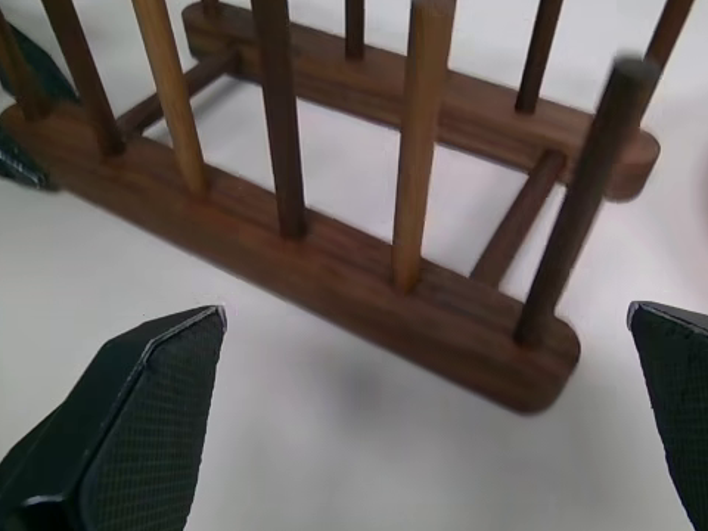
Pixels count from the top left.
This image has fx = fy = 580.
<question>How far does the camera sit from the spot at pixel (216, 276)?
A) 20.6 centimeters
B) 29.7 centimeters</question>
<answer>A)</answer>
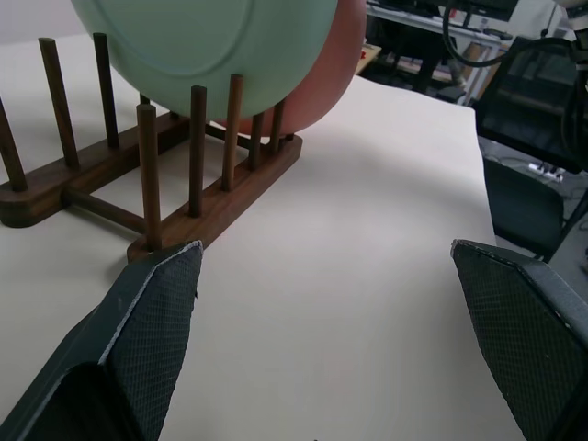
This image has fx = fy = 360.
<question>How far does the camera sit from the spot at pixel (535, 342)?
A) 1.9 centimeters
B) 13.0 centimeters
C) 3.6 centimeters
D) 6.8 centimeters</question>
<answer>D)</answer>
